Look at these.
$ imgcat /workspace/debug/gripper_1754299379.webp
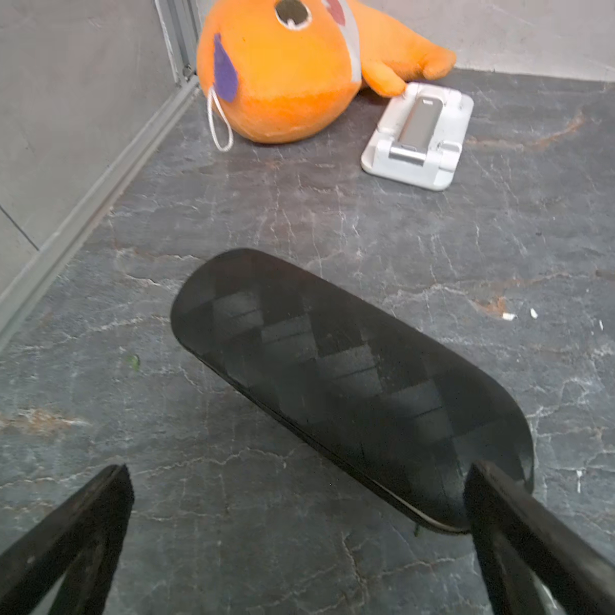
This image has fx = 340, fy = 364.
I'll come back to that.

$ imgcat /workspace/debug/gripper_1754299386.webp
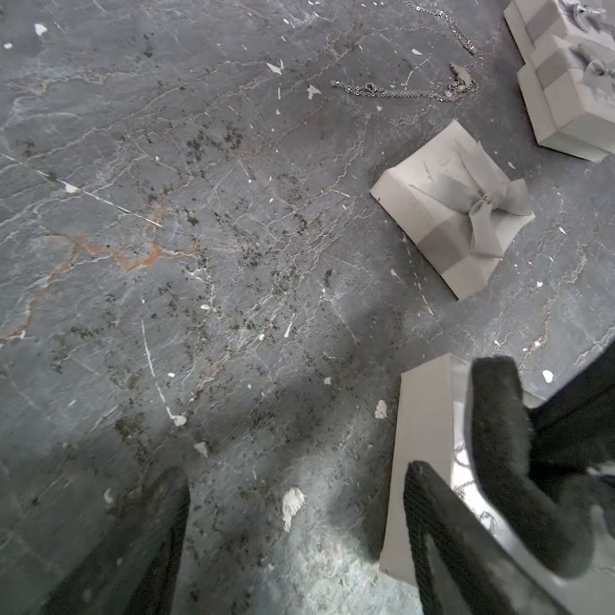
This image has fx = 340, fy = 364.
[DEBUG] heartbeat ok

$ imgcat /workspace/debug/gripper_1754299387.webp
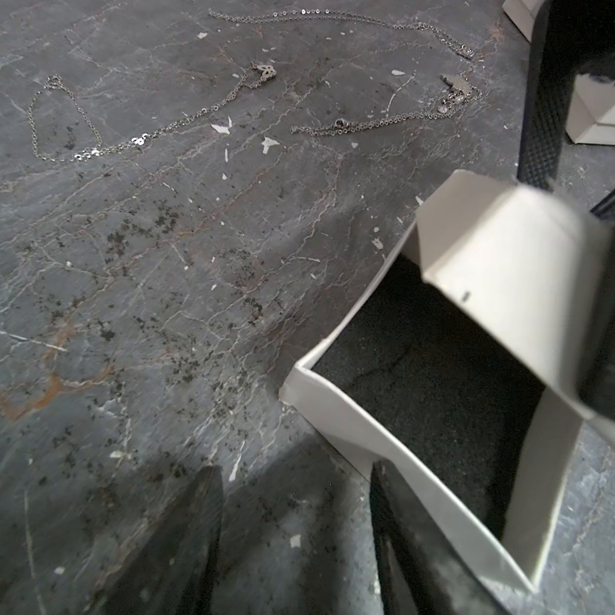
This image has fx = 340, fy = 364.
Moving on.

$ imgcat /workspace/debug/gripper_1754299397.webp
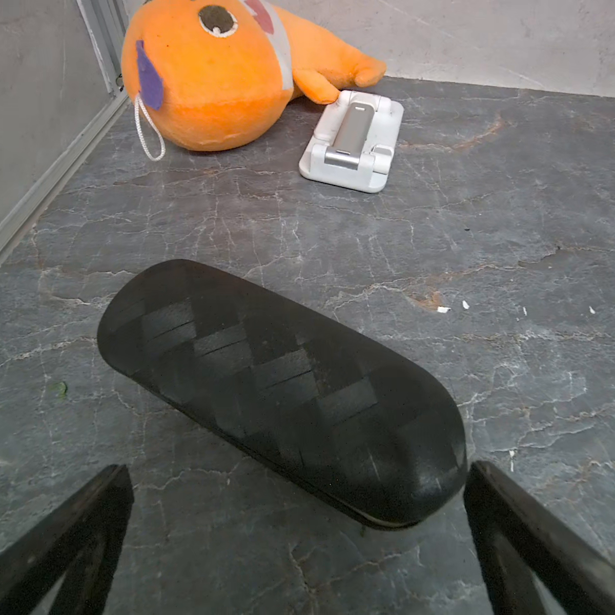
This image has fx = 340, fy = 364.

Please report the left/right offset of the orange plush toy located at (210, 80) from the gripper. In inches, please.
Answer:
left by 2.0
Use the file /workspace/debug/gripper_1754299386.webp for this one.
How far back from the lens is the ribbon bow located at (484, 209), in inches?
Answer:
6.9
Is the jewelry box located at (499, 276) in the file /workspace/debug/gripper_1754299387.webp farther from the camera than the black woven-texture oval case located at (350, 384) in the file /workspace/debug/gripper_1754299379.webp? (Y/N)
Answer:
N
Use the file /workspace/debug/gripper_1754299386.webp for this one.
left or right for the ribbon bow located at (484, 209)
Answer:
right
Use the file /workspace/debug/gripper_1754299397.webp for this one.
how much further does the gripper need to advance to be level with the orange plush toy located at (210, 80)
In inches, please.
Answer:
6.8
